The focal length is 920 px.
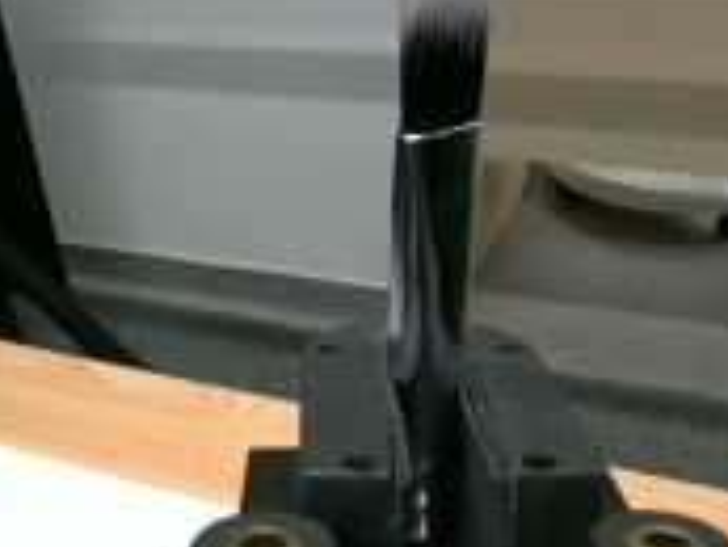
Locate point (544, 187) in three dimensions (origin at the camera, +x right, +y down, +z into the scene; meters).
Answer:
(0.396, -0.186, 2.043)

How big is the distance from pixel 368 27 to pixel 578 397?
64.0cm

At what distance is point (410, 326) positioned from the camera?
0.093 meters

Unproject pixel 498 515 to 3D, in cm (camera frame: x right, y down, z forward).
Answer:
(1.2, 2.1, 7.8)

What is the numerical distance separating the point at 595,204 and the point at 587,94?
656mm

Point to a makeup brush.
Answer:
(435, 157)

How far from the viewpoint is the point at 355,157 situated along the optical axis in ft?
4.835

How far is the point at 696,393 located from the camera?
4.566 feet

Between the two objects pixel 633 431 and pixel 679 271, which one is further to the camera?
pixel 679 271

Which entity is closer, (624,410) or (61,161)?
(624,410)

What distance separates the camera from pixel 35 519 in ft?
1.267

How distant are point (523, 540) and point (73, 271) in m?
1.861

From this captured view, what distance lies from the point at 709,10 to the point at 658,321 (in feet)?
1.800

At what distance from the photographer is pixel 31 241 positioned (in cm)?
151.3

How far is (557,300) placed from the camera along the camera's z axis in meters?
1.648

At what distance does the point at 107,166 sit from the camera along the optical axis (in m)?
1.677

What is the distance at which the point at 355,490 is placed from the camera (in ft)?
0.255

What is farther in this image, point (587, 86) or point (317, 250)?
point (317, 250)
